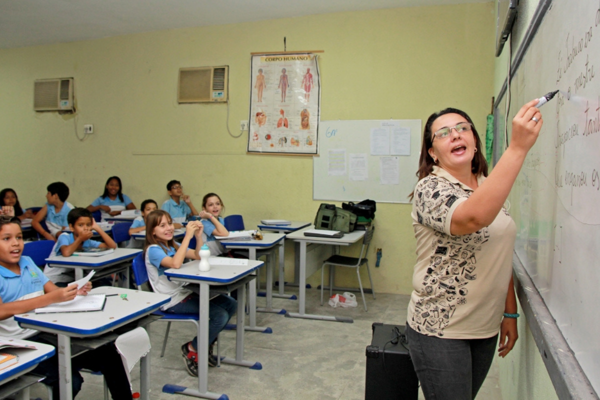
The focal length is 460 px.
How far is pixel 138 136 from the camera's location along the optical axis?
5.93m

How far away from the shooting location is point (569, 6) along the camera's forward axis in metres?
1.05

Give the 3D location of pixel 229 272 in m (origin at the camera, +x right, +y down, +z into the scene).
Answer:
(-0.43, 0.44, 2.78)

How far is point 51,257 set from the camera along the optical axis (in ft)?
10.9

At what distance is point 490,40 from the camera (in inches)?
182

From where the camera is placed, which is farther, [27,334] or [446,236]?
[27,334]

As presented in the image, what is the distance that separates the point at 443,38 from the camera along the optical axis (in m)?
4.77

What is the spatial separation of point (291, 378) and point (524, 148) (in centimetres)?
235

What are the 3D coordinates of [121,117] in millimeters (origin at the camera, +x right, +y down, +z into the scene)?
(-2330, -1082, 5980)

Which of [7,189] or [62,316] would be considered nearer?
[62,316]

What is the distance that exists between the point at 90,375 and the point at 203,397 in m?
0.79

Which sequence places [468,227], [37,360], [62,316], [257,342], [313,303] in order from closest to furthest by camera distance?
[468,227]
[37,360]
[62,316]
[257,342]
[313,303]

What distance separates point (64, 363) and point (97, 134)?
485 centimetres

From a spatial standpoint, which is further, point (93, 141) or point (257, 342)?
point (93, 141)

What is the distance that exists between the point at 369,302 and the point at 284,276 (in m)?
1.19

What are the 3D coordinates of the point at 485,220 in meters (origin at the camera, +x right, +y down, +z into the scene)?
(0.41, 0.05, 1.02)

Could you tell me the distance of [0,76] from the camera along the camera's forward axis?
260 inches

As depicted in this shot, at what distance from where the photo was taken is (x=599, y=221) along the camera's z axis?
2.62 ft

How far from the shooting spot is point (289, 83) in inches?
208

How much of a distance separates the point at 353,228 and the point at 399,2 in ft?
7.84

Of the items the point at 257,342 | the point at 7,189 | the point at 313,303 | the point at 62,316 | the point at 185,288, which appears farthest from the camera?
the point at 7,189

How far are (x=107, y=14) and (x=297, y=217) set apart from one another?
10.4ft

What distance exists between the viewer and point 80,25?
18.2ft
